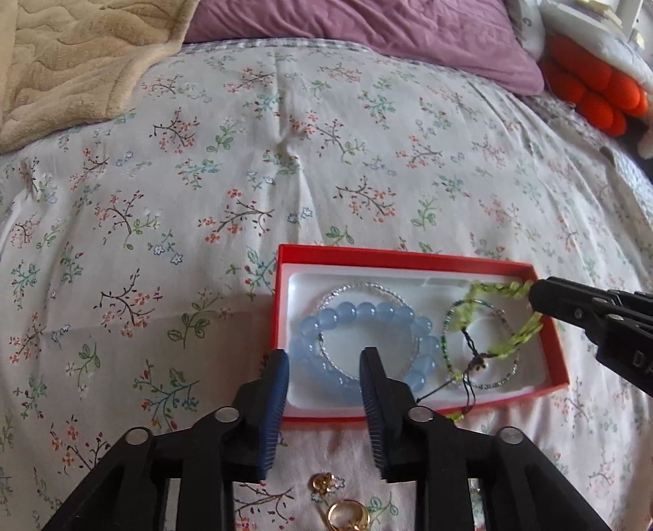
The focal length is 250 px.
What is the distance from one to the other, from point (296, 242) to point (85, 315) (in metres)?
0.178

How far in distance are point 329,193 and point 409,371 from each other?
16.9cm

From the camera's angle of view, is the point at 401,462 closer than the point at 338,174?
Yes

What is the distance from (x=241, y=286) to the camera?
19.8 centimetres

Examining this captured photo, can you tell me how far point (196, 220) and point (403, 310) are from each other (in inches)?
6.68

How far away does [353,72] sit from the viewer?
0.326 metres

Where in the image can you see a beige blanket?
[73, 53]

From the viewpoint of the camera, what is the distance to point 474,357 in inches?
6.13

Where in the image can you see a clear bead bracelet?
(367, 288)

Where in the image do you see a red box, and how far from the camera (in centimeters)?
[400, 255], 17.0 centimeters

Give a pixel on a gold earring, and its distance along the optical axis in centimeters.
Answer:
(324, 481), 14.6 centimeters

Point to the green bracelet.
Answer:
[489,290]

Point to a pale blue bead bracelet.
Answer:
(367,312)

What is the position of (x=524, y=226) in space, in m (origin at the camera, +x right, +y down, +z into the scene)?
(0.221, -0.055, 0.279)

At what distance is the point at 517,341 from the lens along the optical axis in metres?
0.167

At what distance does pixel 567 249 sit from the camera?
10.79 inches

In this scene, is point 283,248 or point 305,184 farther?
point 305,184

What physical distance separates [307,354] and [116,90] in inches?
15.10

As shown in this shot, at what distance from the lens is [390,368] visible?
15.1 cm

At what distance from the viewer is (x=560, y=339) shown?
0.688ft

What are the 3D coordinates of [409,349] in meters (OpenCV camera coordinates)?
(0.045, 0.040, 0.155)

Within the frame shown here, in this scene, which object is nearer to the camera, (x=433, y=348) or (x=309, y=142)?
(x=433, y=348)

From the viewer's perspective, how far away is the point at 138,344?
16.5 cm
